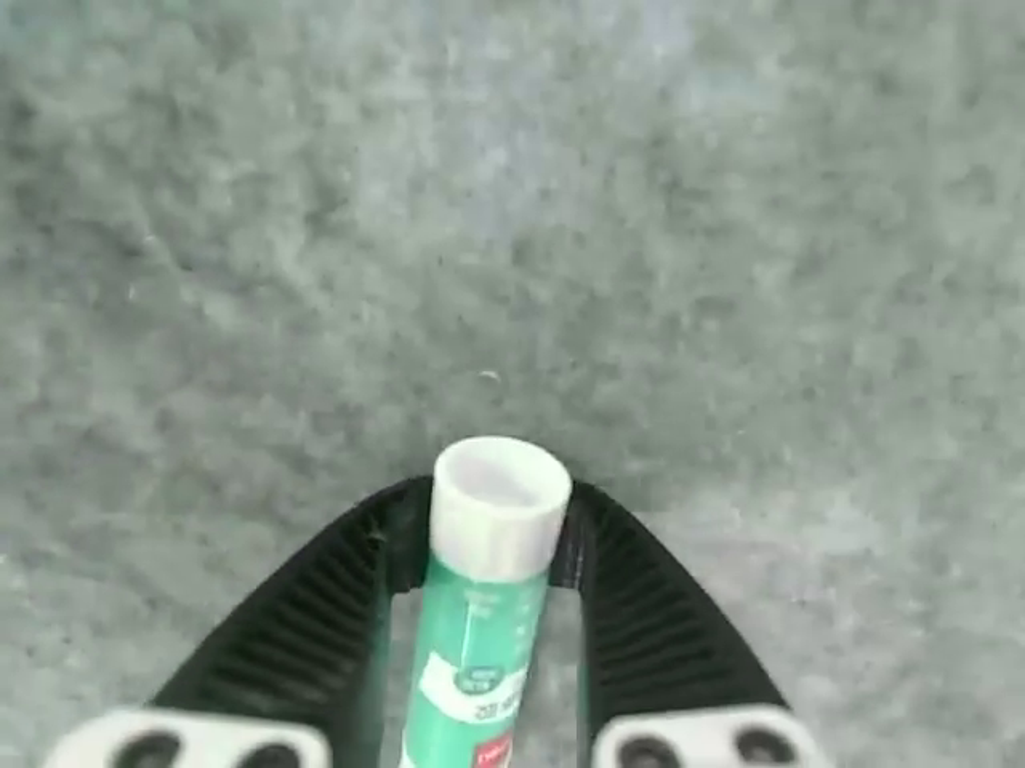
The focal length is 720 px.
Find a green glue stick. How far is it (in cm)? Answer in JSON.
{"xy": [500, 496], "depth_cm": 10.5}
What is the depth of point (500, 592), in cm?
10.9
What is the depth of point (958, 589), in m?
0.13
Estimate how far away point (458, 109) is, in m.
0.09
